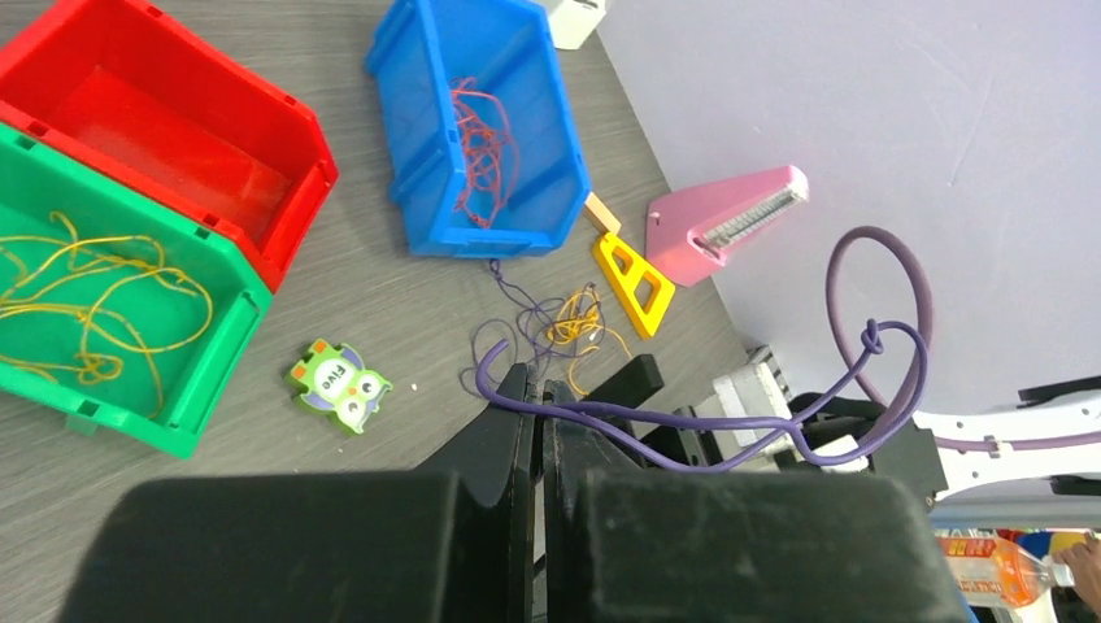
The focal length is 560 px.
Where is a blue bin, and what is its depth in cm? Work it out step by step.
Pixel: (475, 52)
Edges: (388, 142), (569, 109)
Size in pixels = √((569 - 388)² + (142 - 109)²) = 184 px
Physical size ≈ 17.4 cm
Depth = focal length × physical size / size in pixels = 560 × 17.4 / 184 = 53.0 cm
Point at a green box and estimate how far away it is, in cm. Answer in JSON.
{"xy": [47, 184], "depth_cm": 31.0}
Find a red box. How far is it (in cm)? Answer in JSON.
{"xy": [120, 87], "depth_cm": 39.5}
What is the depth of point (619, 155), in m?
0.776
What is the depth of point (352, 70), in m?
0.530
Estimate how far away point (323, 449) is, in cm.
41.7
